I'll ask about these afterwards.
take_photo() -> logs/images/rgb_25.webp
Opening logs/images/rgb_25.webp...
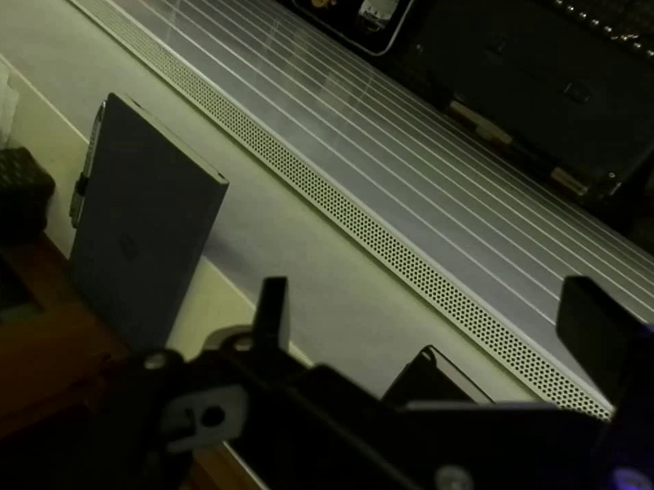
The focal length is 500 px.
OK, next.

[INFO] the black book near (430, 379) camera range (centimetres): 28
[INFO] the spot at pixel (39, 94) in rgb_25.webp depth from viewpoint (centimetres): 50
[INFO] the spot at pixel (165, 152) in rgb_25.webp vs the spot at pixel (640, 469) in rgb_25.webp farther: spot at pixel (165, 152) in rgb_25.webp
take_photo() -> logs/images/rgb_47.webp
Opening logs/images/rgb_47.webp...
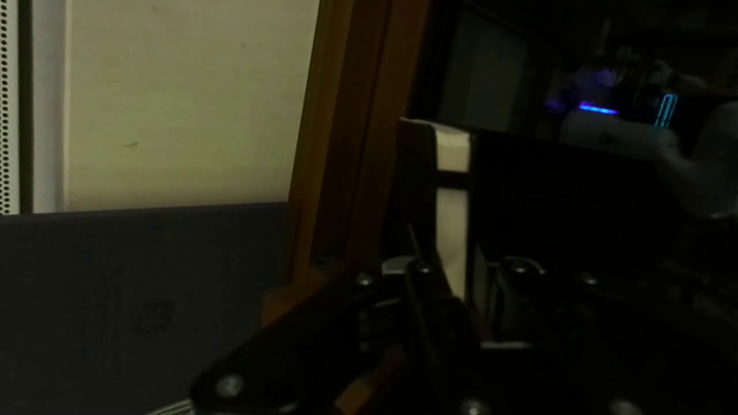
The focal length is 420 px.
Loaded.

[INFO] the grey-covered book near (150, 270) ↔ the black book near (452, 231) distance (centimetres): 20
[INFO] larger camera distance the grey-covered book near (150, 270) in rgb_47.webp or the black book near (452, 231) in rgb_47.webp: grey-covered book
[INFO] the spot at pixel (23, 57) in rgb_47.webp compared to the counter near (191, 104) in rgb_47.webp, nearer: spot at pixel (23, 57) in rgb_47.webp
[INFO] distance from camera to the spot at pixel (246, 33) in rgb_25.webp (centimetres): 94
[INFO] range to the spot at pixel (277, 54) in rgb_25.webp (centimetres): 91
